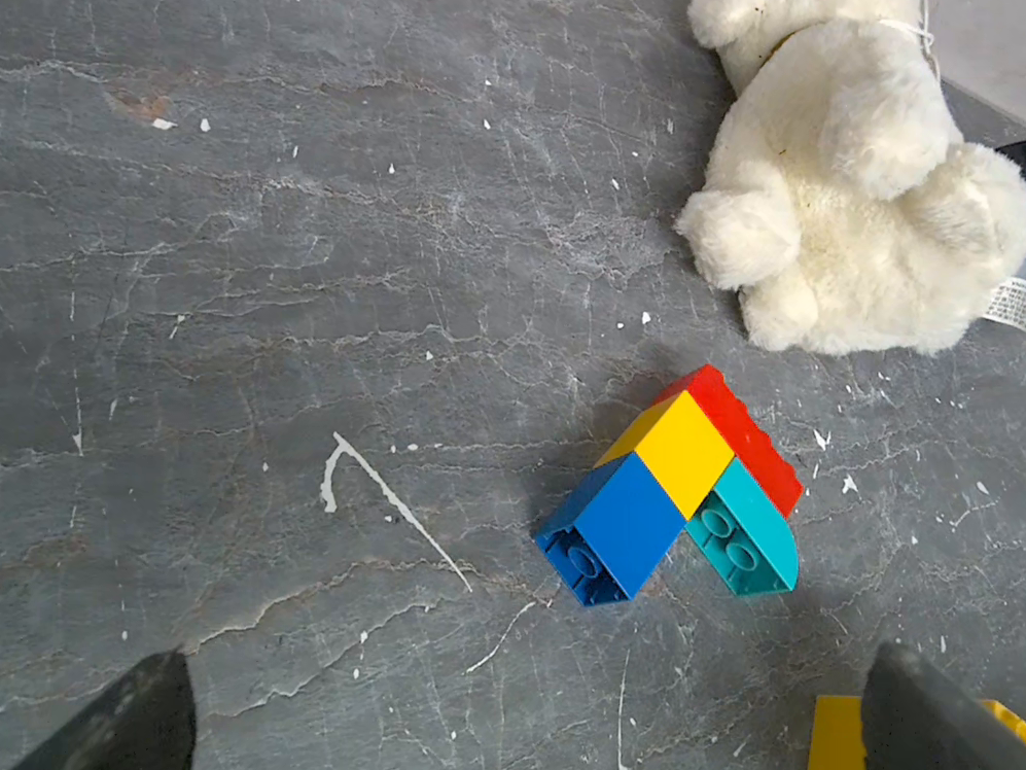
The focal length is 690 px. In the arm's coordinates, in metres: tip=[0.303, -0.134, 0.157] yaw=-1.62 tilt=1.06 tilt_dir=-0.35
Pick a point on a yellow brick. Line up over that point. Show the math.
Yellow brick: at (676, 440)
Where the gripper would land: (308, 715)
Offset right in the image ≈ 0.120 m
Offset up in the image ≈ 0.087 m
Image right, in the arm's axes = (cos(yaw), sin(yaw)) = (cos(-1.62), sin(-1.62)) = (-0.049, -0.999)
Image up, in the arm's axes = (-sin(yaw), cos(yaw)) = (0.999, -0.049)
Move = offset right × image right + offset up × image up = 0.120 × (-0.049, -0.999) + 0.087 × (0.999, -0.049) = (0.081, -0.124) m
New position = tip + move = (0.303, -0.134) + (0.081, -0.124) = (0.384, -0.258) m
Distance to move = √(0.081² + (-0.124)²) = 0.148 m
Lined up to begin with (within 0.02 m)? 0.148 ≥ 0.02, so no
